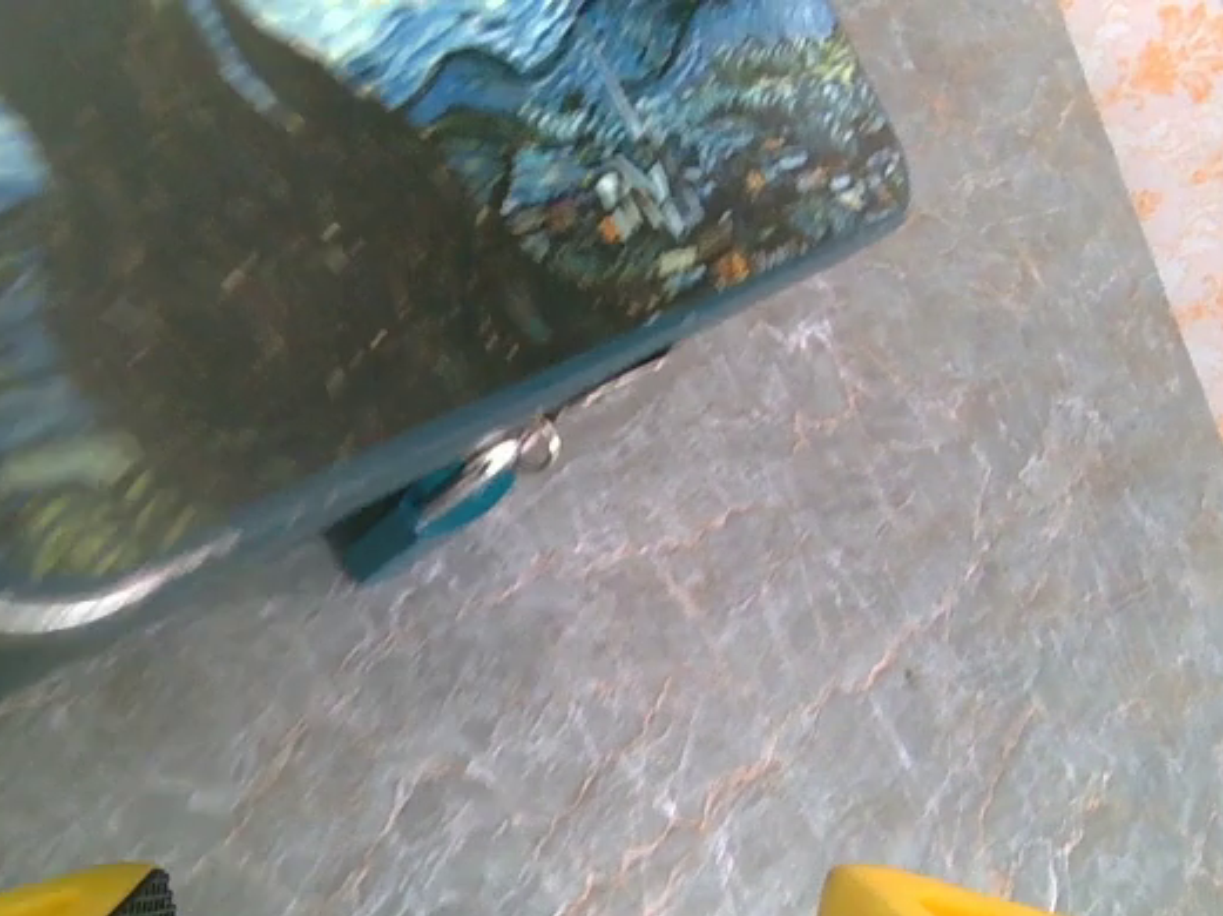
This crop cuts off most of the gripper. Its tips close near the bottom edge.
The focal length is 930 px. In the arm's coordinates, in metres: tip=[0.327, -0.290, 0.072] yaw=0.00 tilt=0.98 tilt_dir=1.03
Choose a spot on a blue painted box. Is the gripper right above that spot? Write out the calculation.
Blue painted box: at (681, 142)
Where the gripper would land: (261, 904)
Offset right in the picture: about 0.018 m
Offset up in the picture: about 0.093 m
Picture right, in the arm's axes = (cos(yaw), sin(yaw)) = (cos(0.00), sin(0.00)) = (1.000, 0.000)
Picture up, in the arm's axes = (-sin(yaw), cos(yaw)) = (0.000, 1.000)
Move = offset right * picture right + offset up * picture up = 0.018 * (1.000, 0.000) + 0.093 * (0.000, 1.000) = (0.018, 0.093) m
New position = tip + move = (0.327, -0.290) + (0.018, 0.093) = (0.345, -0.197) m
Distance to move = sqrt(0.018^2 + 0.093^2) = 0.095 m
Lined up (within 0.02 m)? 0.095 >= 0.02, so no
